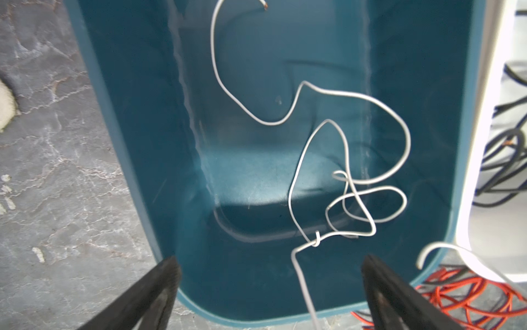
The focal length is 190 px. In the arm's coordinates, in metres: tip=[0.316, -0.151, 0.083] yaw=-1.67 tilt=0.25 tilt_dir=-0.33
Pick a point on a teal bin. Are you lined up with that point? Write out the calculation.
Teal bin: pixel (143, 114)
Spot straight below the gripper: (260, 206)
Offset right in the image ≈ -0.061 m
Offset up in the image ≈ 0.072 m
Image right, in the arm's axes = (cos(yaw), sin(yaw)) = (cos(-1.67), sin(-1.67)) = (-0.099, -0.995)
Image up, in the arm's axes = (-sin(yaw), cos(yaw)) = (0.995, -0.099)
Move = offset right × image right + offset up × image up = -0.061 × (-0.099, -0.995) + 0.072 × (0.995, -0.099) = (0.078, 0.054) m
Target = tip + move = (0.316, -0.151) + (0.078, 0.054) = (0.394, -0.097) m
Distance to move = √(0.078² + 0.054²) = 0.095 m
Lined up (within 0.02 m)? 0.095 ≥ 0.02, so no
